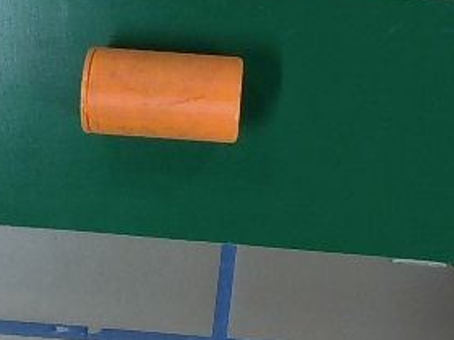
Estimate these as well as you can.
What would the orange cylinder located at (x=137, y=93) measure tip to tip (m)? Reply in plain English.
The estimated length of the orange cylinder located at (x=137, y=93) is 0.081 metres.
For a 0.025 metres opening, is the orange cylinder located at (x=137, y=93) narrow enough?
no
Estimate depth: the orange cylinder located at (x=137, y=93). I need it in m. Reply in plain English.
The orange cylinder located at (x=137, y=93) appears at a camera distance of 0.387 metres.
